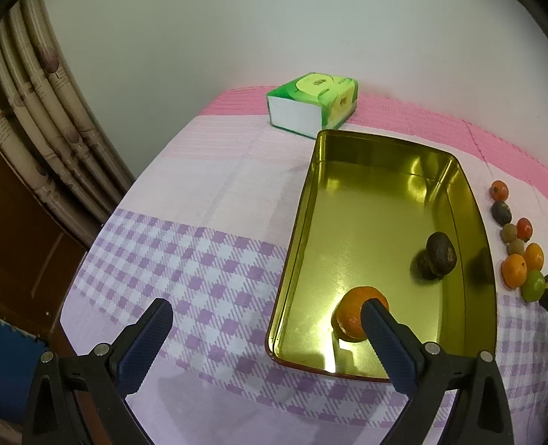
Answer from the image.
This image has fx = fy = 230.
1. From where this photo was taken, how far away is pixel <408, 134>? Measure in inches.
12.1in
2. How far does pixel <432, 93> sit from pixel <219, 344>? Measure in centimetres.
55.7cm
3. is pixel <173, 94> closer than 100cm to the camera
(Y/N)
Y
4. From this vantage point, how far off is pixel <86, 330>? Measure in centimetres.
17.9cm
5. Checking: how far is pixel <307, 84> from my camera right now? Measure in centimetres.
29.8cm
